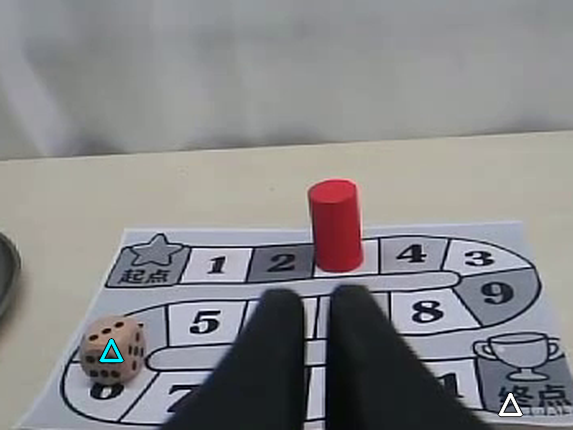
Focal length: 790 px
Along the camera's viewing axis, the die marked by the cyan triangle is 44.8 cm out.
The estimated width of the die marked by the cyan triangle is 3.8 cm.
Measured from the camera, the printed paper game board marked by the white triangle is 40.8 cm away.
